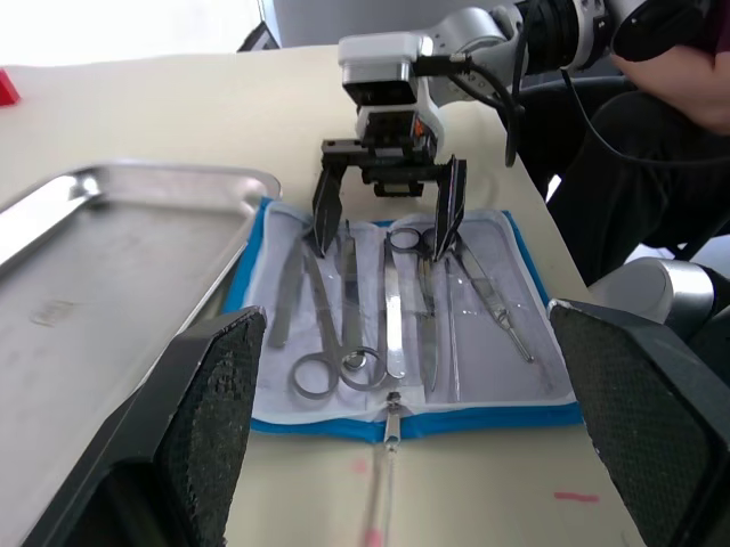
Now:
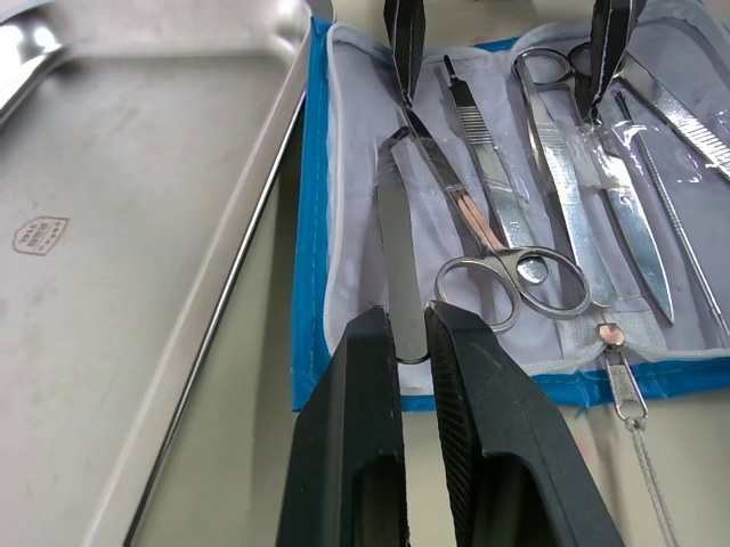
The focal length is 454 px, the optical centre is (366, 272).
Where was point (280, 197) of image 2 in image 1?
[217, 302]
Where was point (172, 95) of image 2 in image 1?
[167, 231]
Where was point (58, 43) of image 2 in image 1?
[99, 190]
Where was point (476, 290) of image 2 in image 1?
[321, 366]
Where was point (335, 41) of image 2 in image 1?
[274, 212]
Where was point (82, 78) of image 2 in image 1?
[109, 214]
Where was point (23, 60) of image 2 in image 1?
[71, 198]
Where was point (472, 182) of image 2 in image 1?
[336, 305]
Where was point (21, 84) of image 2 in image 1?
[67, 214]
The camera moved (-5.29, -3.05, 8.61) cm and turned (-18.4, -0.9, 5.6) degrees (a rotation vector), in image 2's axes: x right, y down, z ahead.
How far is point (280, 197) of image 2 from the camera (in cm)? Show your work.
In image 1: (217, 302)
Lens distortion: small
Corrected for the turn = (217, 302) rotated by (18.4, 0.9, -5.6) degrees = (218, 169)
Shift in x = 218 − 280 = -62 px
Pixels from centre = 218 − 366 = -148 px
Depth = (focal length × move right − pixels from centre × move ahead) / shift = (454 × (-5.29) − (-148) × 8.61) / (-62) = (-2401.66 − (-1274.28)) / (-62) = -1127.38 / (-62) = 18.2 cm
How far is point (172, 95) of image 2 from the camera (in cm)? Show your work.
In image 1: (167, 231)
Lens distortion: small
Corrected for the turn = (167, 231) rotated by (18.4, 0.9, -5.6) degrees = (150, 97)
Shift in x = 150 − 172 = -22 px
Pixels from centre = 150 − 366 = -216 px
Depth = (focal length × move right − pixels from centre × move ahead) / shift = (454 × (-5.29) − (-216) × 8.61) / (-22) = (-2401.66 − (-1859.76)) / (-22) = -541.9 / (-22) = 24.6 cm
